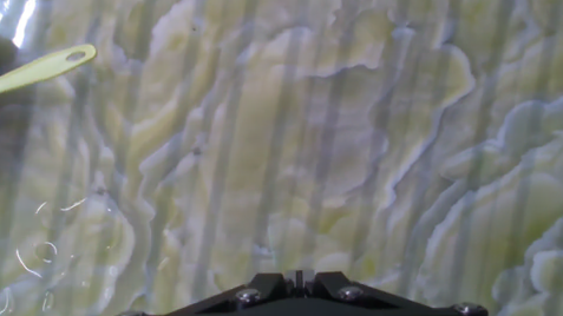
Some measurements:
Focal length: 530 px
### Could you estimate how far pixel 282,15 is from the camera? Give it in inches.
Its depth is about 16.6 in.

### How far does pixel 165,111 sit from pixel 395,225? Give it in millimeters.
The distance is about 205 mm.

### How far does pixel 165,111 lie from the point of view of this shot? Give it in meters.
Approximately 0.430 m.

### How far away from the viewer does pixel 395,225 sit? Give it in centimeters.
Its depth is about 42.5 cm.

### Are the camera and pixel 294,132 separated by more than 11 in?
Yep.

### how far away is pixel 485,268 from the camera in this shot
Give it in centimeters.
It's roughly 42.3 cm from the lens.

